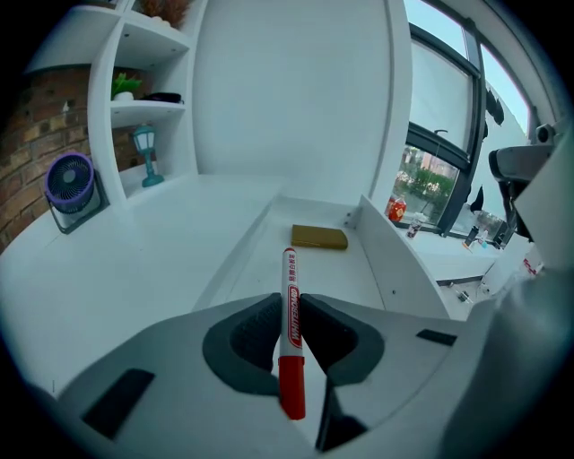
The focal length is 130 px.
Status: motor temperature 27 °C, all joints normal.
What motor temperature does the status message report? 27 °C
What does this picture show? A gripper holds a marker over a white surface with an open compartment, with shelves and a small fan on the left and windows on the right.
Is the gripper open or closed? Closed on a marker.
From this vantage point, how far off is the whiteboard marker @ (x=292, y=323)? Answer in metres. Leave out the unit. 0.086
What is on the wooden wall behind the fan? The wall there is brick, not wood.
